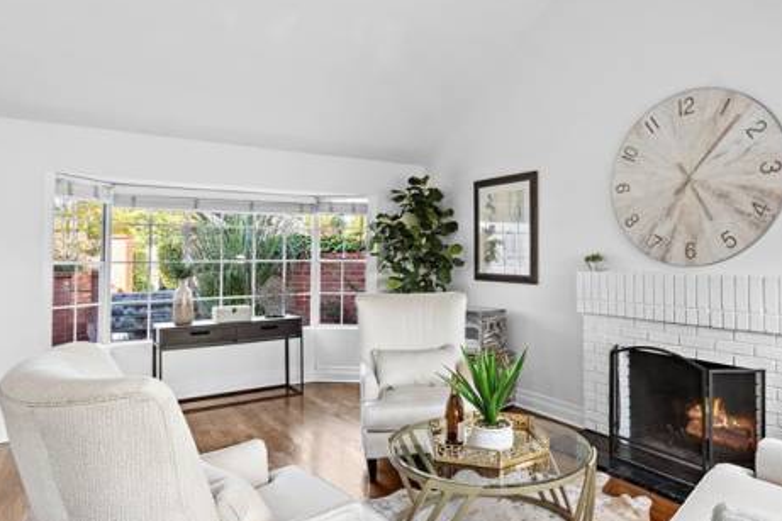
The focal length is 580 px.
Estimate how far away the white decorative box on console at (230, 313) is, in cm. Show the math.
Edges: (211, 313), (253, 312)
Real size ≈ 36.8 cm
Size in the image = √((253 - 211)² + (313 - 312)²) = 42 px
Depth = focal length × real size / size in the image = 580 × 36.8 / 42 = 508.2 cm
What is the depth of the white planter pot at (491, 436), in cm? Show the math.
Edges: (467, 439), (514, 436)
Real size ≈ 18.2 cm
Size in the image = √((514 - 467)² + (439 - 436)²) = 47 px
Depth = focal length × real size / size in the image = 580 × 18.2 / 47 = 224.6 cm
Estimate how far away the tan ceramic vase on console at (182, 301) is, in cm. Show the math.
Edges: (184, 277), (184, 325)
Real size ≈ 38.2 cm
Size in the image = 325 - 277 = 48 px
Depth = focal length × real size / size in the image = 580 × 38.2 / 48 = 461.6 cm
